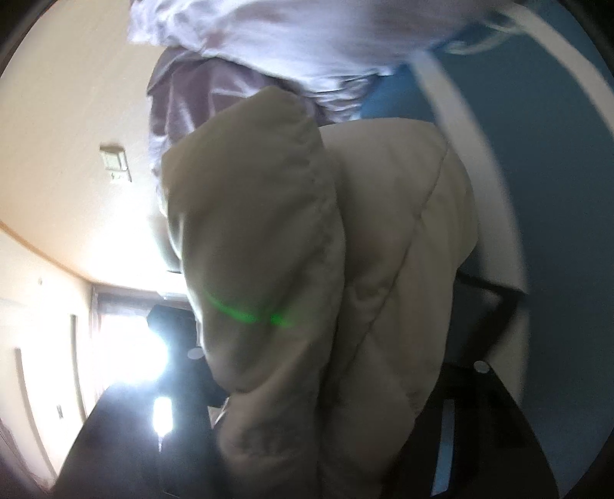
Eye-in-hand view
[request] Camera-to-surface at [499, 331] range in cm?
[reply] 9.8 centimetres
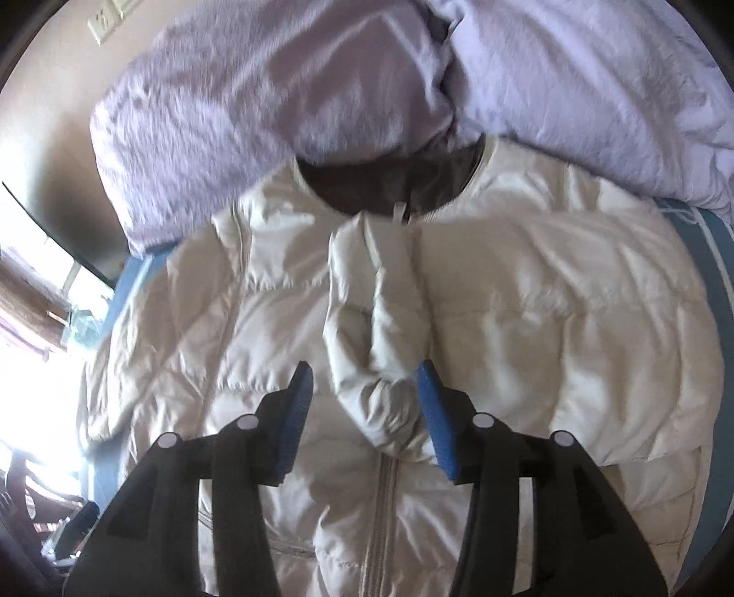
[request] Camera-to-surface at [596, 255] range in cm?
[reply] 14.8 centimetres
